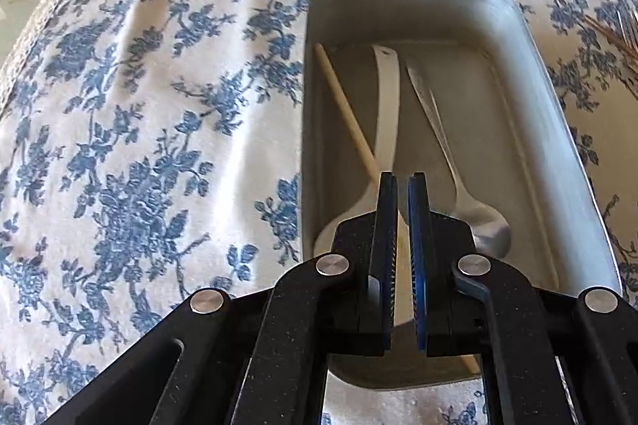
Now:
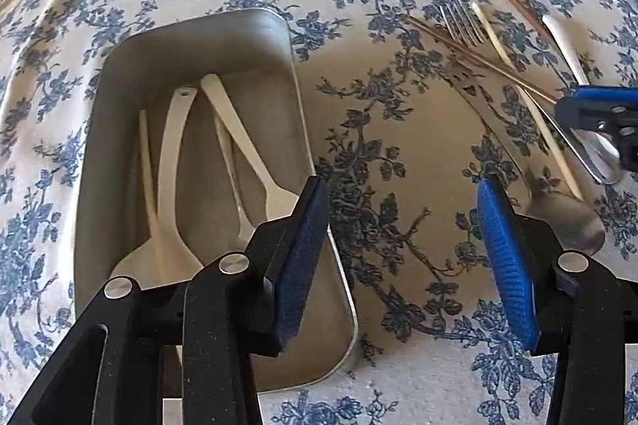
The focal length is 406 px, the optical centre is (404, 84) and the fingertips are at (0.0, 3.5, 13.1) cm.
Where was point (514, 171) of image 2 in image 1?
out of view
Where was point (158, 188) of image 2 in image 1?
[375, 149]
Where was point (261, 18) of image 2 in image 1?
out of view
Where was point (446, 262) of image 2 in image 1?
[631, 244]
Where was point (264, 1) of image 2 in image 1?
out of view
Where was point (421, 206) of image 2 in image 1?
[612, 193]
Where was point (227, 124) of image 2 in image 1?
[417, 89]
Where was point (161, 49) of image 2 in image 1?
[365, 2]
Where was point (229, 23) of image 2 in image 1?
out of view
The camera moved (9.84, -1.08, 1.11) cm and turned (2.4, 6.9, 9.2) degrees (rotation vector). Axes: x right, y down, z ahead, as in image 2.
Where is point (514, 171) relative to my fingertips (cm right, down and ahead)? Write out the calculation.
Same point in image 1: out of view, so can't triangulate
Estimated depth ≈ 23.3 cm
Right of the camera ≈ 6.6 cm
Down from the camera ≈ 5.2 cm
From the fingertips = (right, down, depth) - fingertips = (6.6, 5.2, 23.3) - (0.0, 3.5, 13.1) = (6.6, 1.7, 10.2) cm
Would closing now pinch that exact spot? no
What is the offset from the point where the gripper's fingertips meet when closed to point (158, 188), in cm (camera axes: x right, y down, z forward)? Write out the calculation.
Same point in image 1: (375, 149)
Lens distortion: too large to triangulate
Estimated depth ≈ 18.3 cm
Right of the camera ≈ -13.2 cm
Down from the camera ≈ 5.6 cm
From the fingertips = (right, down, depth) - fingertips = (-13.2, 5.6, 18.3) - (0.0, 3.5, 13.1) = (-13.2, 2.1, 5.2) cm
Would closing now pinch that exact spot? no
